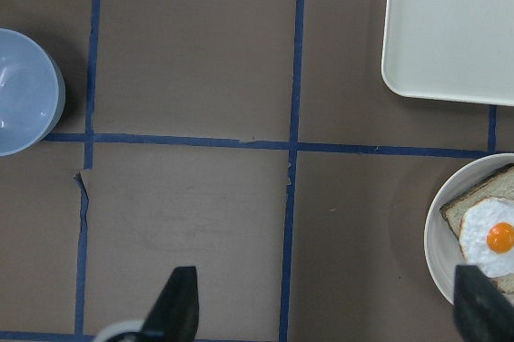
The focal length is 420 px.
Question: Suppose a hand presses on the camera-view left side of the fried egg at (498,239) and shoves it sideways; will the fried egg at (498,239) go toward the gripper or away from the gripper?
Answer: away from the gripper

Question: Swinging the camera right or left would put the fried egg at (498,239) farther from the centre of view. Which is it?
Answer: left

